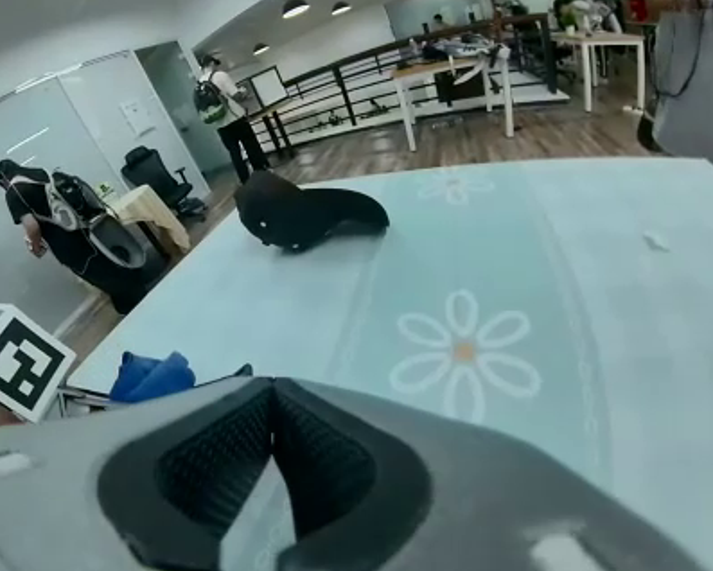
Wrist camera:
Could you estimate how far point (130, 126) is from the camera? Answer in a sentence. It's 205.2 cm away.
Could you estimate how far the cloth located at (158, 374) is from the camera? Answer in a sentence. It's 23.6 cm away.
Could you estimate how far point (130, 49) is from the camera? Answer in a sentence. It's 173.9 cm away.
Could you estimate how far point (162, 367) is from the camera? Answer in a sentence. It's 24.2 cm away.
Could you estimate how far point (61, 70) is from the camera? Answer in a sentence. It's 113.5 cm away.
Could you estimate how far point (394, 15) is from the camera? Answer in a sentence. It's 578.8 cm away.
